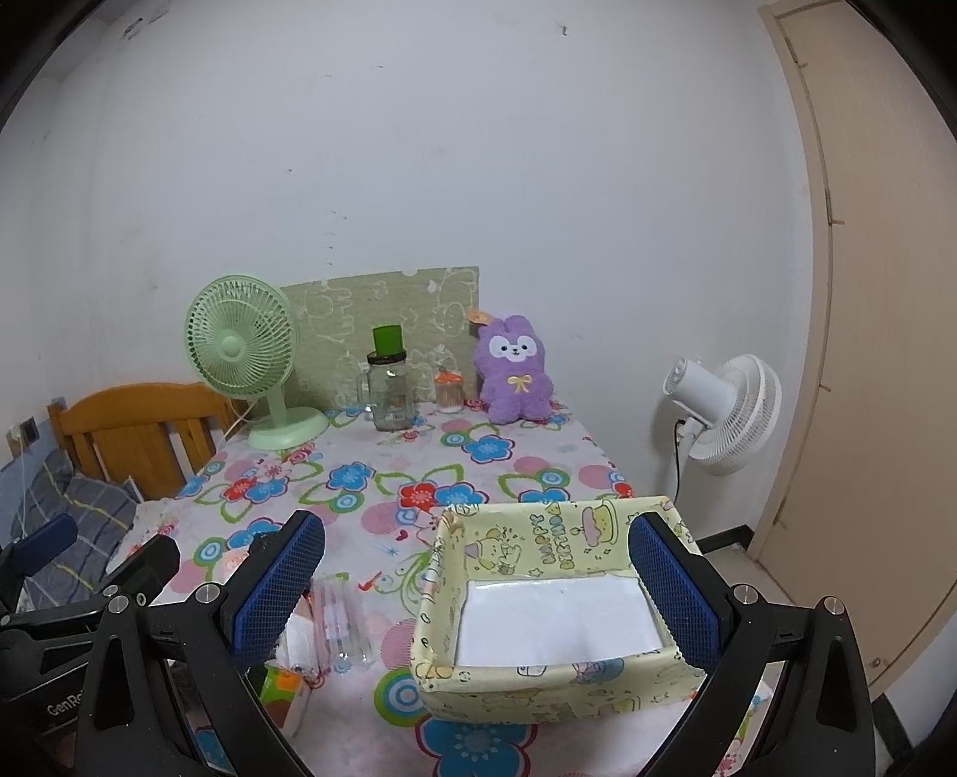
Seen from the camera, does reaching the white fan at [733, 406] from its right put the hand between the green fan at [240, 324] and the white fan at [733, 406]? No
Making a two-panel strip of the green fan at [240, 324] and the purple plush arranged as they are in the photo, which panel goes on the right, the purple plush or the green fan at [240, 324]? The purple plush
Suppose the purple plush gets packed so it sits right over the white fan at [733, 406]. In the photo, does the purple plush move left or right? Right
